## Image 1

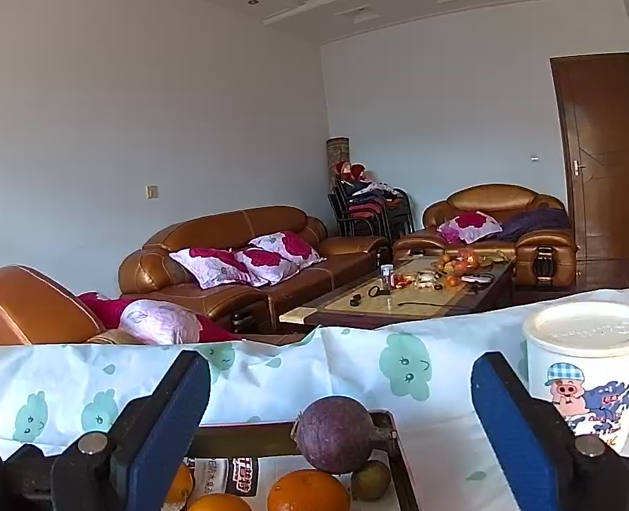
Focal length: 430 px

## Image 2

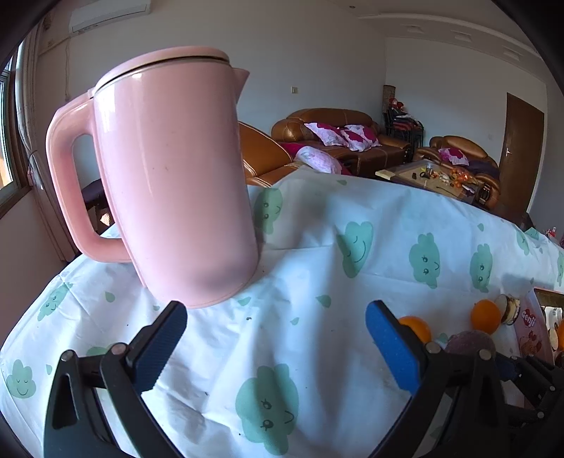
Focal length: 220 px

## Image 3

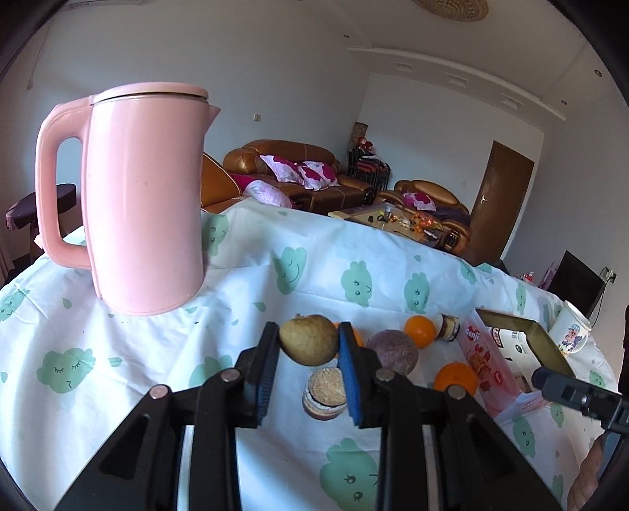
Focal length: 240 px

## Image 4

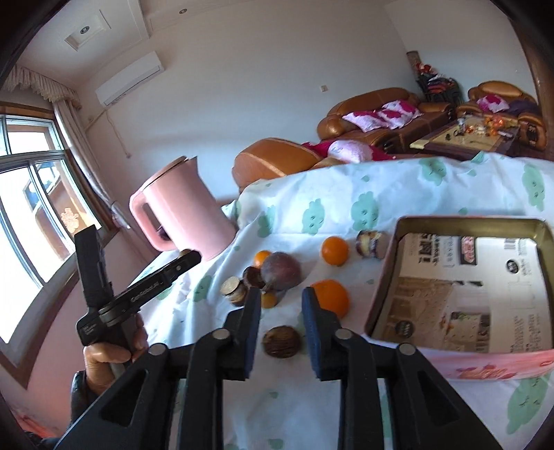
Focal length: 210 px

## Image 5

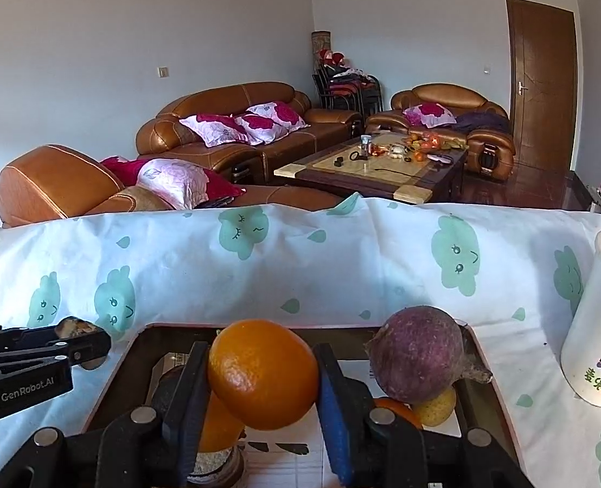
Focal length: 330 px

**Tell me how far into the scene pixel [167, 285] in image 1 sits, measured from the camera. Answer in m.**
2.51

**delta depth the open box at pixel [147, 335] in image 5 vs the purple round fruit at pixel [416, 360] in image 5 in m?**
0.05

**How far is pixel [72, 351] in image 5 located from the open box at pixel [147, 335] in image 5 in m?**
0.05

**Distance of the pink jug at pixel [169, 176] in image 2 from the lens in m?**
0.13

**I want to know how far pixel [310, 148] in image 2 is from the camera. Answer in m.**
1.25

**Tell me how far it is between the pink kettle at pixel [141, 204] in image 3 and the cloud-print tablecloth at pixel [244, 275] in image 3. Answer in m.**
0.13

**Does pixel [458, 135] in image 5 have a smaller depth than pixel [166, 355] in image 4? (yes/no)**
no

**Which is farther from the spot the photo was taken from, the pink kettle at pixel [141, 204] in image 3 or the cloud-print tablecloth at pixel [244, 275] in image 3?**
cloud-print tablecloth

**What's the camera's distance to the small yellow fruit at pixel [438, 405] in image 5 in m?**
0.16

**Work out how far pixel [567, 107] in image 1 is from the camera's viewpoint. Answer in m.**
3.54

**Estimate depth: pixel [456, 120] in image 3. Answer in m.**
3.08

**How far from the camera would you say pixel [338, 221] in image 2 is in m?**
0.23

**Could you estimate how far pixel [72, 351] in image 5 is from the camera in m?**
0.16

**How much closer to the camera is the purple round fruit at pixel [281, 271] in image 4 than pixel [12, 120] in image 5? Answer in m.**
1.23

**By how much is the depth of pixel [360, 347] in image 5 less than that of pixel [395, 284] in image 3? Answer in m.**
0.13

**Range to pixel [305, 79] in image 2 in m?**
2.24

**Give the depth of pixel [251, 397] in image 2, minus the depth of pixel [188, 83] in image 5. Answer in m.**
-2.54

